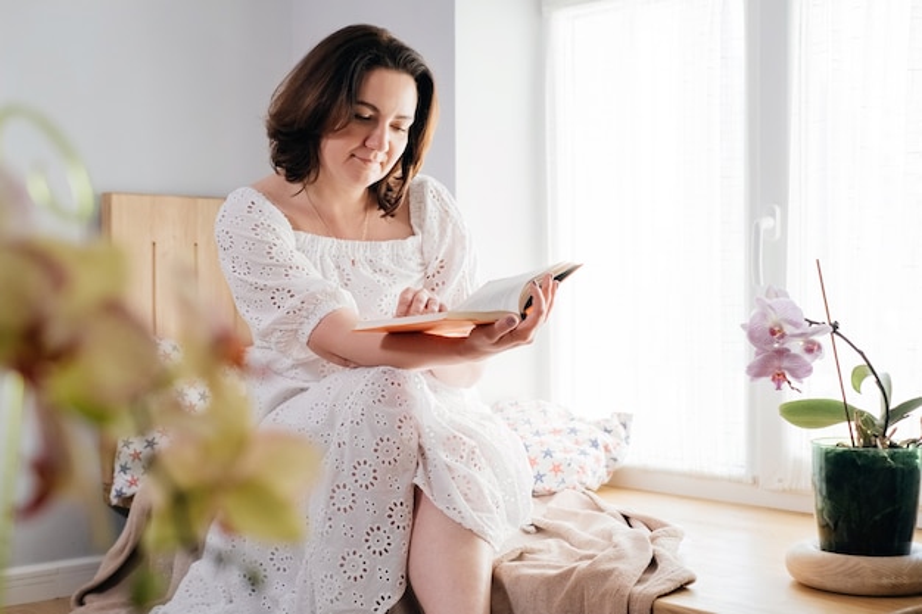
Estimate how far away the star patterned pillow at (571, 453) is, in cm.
295.7
